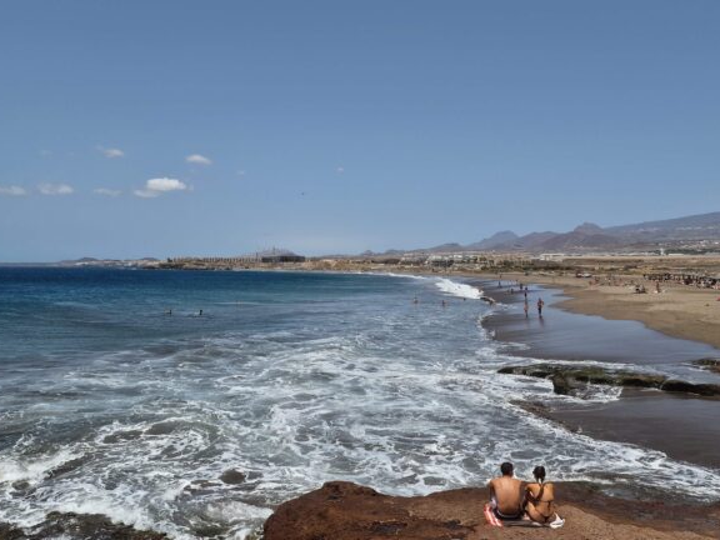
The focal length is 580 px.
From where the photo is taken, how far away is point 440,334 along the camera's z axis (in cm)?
3556

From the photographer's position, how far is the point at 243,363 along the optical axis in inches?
1013

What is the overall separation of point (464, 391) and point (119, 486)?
11435mm

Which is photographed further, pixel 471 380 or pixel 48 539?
pixel 471 380

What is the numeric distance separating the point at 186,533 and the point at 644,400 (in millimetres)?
13718

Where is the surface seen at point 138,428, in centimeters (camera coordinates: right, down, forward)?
(-602, 429, 1547)

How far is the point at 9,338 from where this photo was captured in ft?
108

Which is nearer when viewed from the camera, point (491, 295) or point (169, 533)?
point (169, 533)

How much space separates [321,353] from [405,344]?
538 cm

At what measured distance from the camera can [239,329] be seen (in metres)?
39.0

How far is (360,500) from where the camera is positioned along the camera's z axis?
9.39 m

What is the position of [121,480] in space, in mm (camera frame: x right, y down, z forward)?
(-4943, 4374, 11830)

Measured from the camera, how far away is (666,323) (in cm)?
3510

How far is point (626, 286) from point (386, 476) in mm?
63594

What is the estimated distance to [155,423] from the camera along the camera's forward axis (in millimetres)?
15920

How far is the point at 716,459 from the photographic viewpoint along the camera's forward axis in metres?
12.5

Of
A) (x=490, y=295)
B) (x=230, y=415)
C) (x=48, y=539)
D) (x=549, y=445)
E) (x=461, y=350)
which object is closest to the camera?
(x=48, y=539)

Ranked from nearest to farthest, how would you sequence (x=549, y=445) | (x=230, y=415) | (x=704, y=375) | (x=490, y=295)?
1. (x=549, y=445)
2. (x=230, y=415)
3. (x=704, y=375)
4. (x=490, y=295)

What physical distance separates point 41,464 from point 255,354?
1569cm

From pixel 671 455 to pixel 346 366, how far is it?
13781 mm

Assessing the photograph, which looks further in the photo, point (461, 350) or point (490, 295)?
point (490, 295)

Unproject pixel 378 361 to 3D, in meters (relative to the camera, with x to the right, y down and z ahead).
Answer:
(0.79, 4.10, 25.70)

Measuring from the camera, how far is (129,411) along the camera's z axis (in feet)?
55.9
